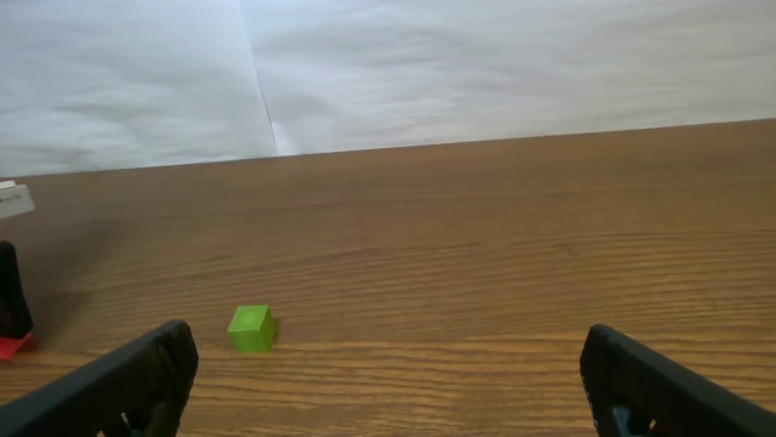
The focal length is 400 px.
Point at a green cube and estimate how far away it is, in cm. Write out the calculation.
Pixel: (251, 329)
Edge pixels: (228, 330), (275, 327)
Apparent size = √((275 - 228)² + (330 - 327)²) = 47 px
Physical size ≈ 3.6 cm
Depth = focal length × physical size / apparent size = 400 × 3.6 / 47 = 30.6 cm
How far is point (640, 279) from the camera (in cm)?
34.0
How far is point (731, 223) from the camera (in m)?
0.39
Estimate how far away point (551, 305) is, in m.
0.33
